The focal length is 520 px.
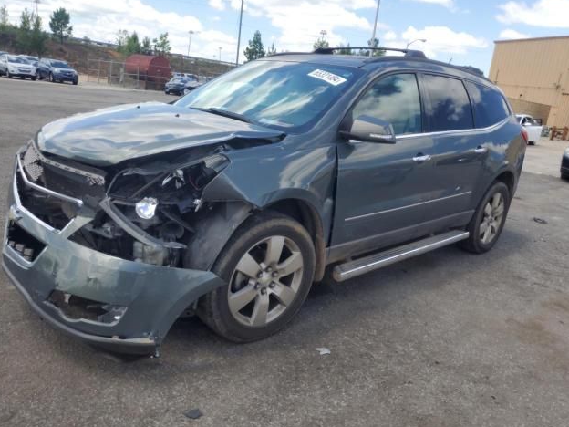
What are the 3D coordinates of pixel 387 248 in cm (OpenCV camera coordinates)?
(92, 31, 459)

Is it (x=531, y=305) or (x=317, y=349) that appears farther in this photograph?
(x=531, y=305)

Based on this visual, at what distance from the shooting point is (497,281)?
4.95 metres

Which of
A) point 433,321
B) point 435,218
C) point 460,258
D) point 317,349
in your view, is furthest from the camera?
point 460,258

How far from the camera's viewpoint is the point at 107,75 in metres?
56.2

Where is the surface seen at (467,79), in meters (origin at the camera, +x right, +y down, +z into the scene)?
(1.78, -1.30, 5.03)

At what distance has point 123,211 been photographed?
9.24 ft

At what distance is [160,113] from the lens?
11.9 feet

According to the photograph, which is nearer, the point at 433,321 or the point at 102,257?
the point at 102,257

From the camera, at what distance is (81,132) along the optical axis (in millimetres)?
3125

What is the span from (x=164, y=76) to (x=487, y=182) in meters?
43.6

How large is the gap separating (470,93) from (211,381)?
12.3ft

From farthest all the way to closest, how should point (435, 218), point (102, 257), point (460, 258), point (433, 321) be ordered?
point (460, 258) → point (435, 218) → point (433, 321) → point (102, 257)

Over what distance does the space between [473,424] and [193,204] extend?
1.92m

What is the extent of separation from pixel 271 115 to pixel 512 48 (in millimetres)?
41913

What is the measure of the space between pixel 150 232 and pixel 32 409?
1018mm

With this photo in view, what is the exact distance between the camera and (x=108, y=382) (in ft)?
9.00

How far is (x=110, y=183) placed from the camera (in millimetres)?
2784

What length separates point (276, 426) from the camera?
2561 mm

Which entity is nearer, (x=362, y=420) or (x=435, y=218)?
(x=362, y=420)

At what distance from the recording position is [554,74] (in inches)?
1392

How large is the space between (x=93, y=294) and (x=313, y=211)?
147cm

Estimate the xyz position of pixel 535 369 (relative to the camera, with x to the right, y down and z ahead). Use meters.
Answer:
(1.66, 1.03, 3.42)
